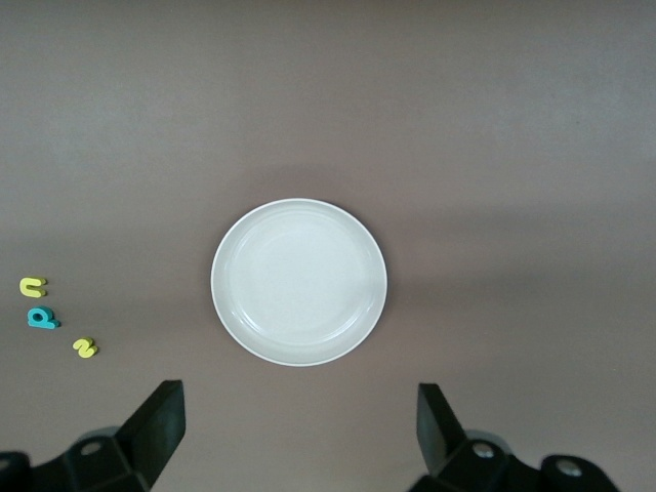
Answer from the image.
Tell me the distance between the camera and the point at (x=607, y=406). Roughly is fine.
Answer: ~51 cm.
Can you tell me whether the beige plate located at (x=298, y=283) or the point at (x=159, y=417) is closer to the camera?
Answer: The point at (x=159, y=417).
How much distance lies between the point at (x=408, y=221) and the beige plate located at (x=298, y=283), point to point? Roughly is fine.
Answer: ~15 cm.
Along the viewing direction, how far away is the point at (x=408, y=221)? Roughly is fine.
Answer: ~46 cm.
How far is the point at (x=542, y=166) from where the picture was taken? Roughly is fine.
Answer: ~45 cm.
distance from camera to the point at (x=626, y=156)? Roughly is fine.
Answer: ~45 cm.
